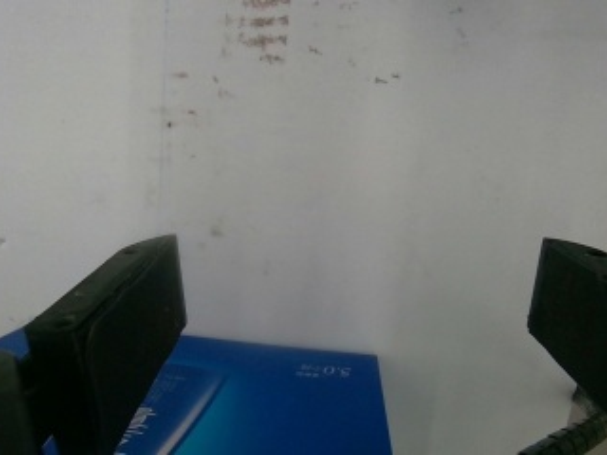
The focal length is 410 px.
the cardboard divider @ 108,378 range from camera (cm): not in frame
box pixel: 293,399
